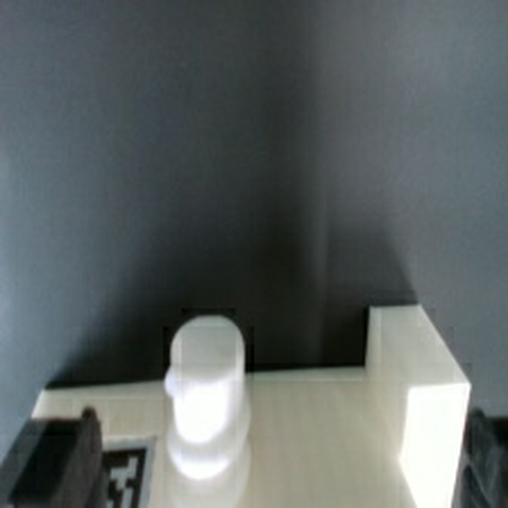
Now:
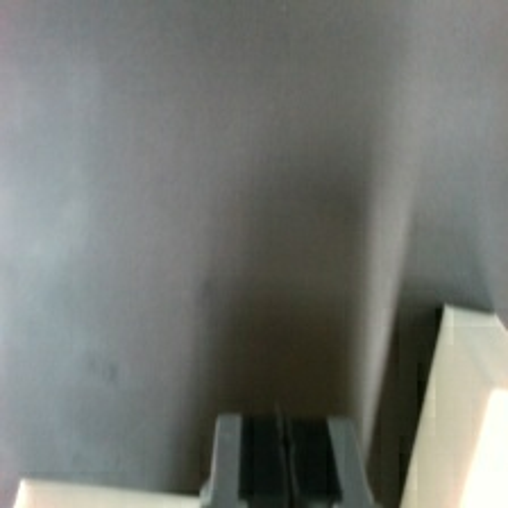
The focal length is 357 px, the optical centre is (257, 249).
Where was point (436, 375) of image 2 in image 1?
[368, 377]
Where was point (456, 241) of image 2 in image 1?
[375, 243]
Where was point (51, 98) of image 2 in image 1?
out of view
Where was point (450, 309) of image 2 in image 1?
[375, 310]
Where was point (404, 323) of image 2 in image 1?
[334, 332]
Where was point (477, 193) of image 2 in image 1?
[390, 193]
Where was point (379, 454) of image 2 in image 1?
hidden
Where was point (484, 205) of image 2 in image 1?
[398, 203]
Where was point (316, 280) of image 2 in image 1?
[242, 310]
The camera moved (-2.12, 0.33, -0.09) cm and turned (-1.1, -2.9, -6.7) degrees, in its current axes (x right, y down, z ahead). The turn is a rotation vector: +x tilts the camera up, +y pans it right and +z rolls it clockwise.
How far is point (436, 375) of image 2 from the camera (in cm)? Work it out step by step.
In image 1: (368, 377)
Lens distortion: small, but non-square pixels can throw off triangulation
Estimated depth ~ 13.3 cm
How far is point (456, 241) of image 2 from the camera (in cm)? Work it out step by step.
In image 1: (375, 243)
Lens distortion: small
Without the rotation = (375, 243) rotated by (1.1, 2.9, 6.7) degrees = (396, 251)
Disparity in x = 396 - 456 = -60 px
Pixels from centre = 396 - 257 = 139 px
Depth = (focal length * move right - pixels from centre * move ahead) / disparity = (357 * (-2.12) - 139 * (-0.09)) / (-60) = (-756.84 - (-12.51)) / (-60) = -744.33 / (-60) = 12.4 cm
